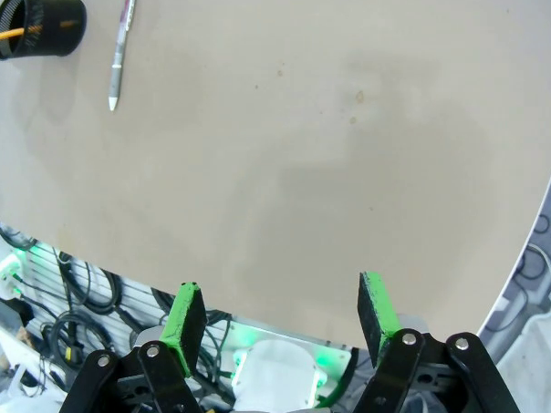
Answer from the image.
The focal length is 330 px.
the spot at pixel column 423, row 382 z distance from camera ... 9.3 centimeters
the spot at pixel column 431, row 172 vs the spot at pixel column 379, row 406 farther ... the spot at pixel column 431, row 172
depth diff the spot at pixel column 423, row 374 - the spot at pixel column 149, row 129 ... -25.3 centimeters
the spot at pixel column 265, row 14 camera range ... 28.0 centimeters
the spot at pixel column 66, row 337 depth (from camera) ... 72.9 centimeters
